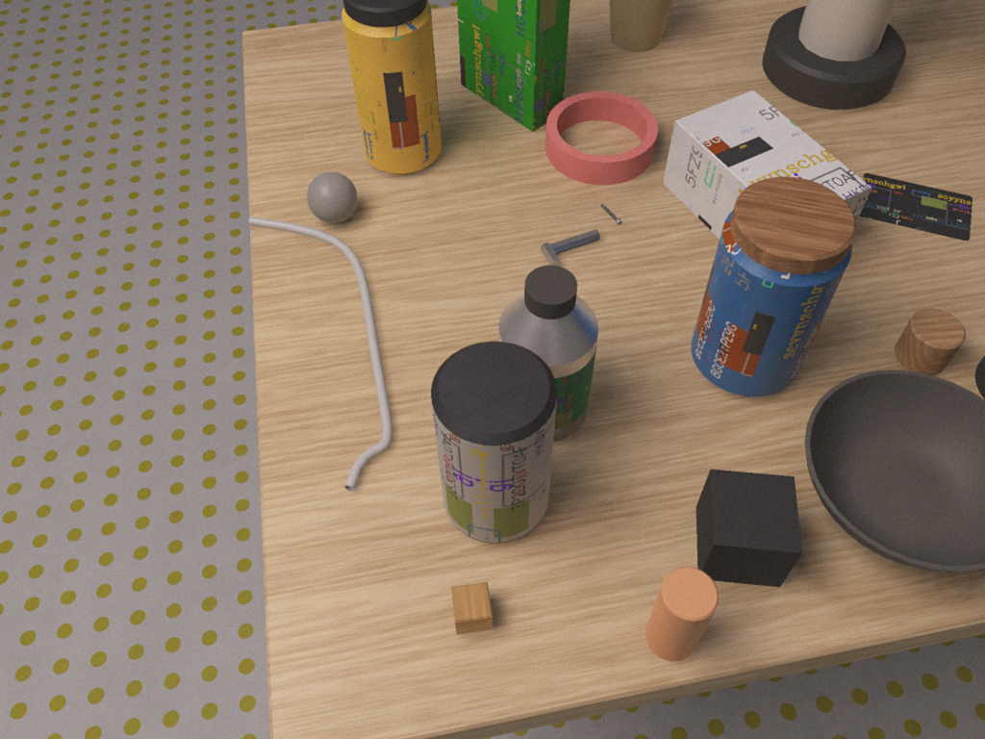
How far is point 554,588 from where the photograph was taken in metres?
0.510

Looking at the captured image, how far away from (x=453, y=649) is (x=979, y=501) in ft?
1.085

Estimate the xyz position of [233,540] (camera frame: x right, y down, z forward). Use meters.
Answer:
(-0.359, 0.236, 1.197)

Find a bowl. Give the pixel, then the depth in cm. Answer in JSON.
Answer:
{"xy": [903, 467], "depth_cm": 55.1}

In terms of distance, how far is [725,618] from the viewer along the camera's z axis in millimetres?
498

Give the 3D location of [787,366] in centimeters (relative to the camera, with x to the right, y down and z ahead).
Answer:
(19.1, -0.2, 55.9)

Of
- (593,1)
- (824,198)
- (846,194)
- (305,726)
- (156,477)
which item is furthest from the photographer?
(156,477)

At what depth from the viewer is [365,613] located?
50.3cm

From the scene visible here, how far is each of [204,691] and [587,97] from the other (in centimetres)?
84.0

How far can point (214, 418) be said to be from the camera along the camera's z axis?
131.7 centimetres

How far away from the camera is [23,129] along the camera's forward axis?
1735 mm

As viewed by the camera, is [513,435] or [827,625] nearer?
[513,435]

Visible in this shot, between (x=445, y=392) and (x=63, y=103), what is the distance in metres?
1.686

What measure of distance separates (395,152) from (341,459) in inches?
10.76

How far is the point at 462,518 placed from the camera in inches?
20.10

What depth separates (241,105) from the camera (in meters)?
1.772

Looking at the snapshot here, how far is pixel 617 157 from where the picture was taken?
701mm

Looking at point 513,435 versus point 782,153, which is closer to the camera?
point 513,435

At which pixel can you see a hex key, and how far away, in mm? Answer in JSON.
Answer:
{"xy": [568, 245], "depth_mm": 667}
